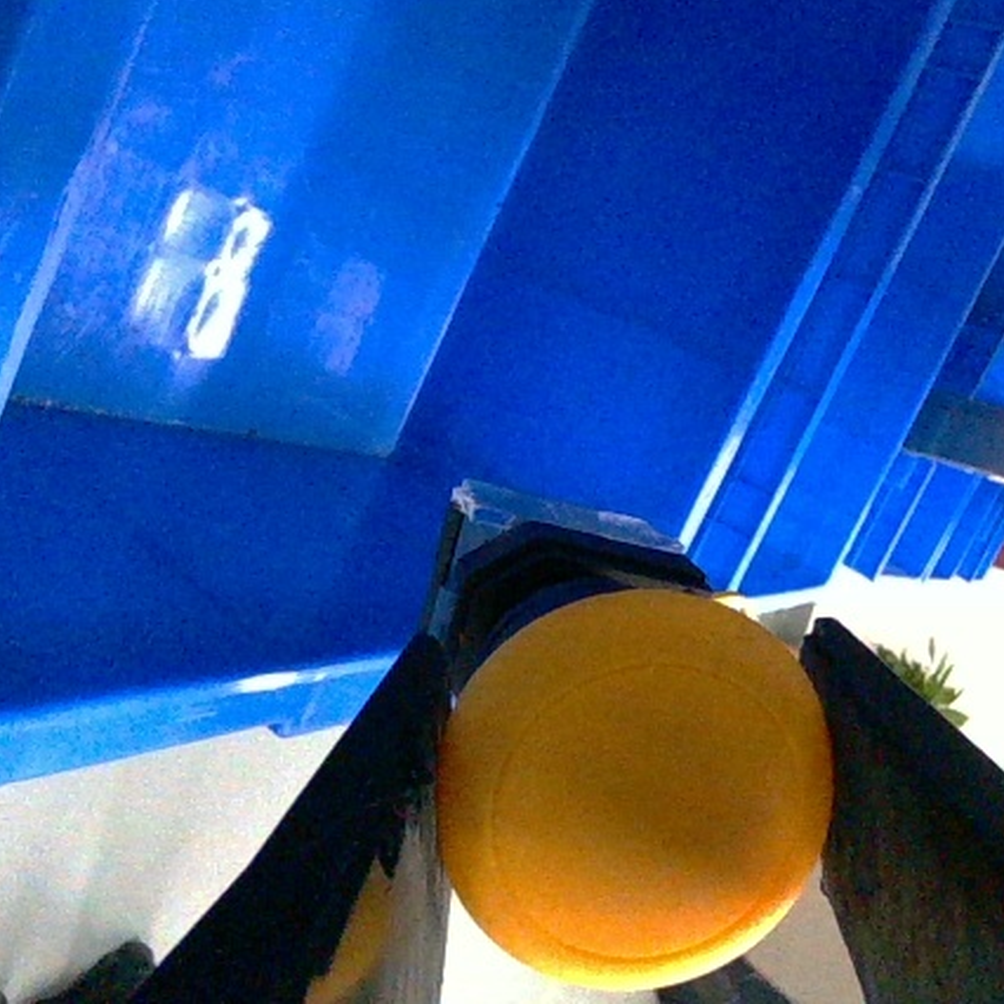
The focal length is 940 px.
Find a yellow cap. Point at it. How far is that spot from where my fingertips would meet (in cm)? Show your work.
Where the fingertips would meet: at (601, 649), depth ≈ 10.2 cm
Yellow cap: at (632, 769), depth ≈ 8.2 cm
Forward = object depth - fingertip depth = 8.2 - 10.2 = -2.0 cm
Right of the fingertips ≈ 0.1 cm
Down from the fingertips ≈ 0.7 cm
Straight-line distance = sqrt(forward^2 + right^2 + down^2) = sqrt((-2.0)^2 + 0.1^2 + 0.7^2) = 2.1 cm
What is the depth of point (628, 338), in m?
0.457
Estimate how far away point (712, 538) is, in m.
0.580
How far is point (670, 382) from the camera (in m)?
0.444
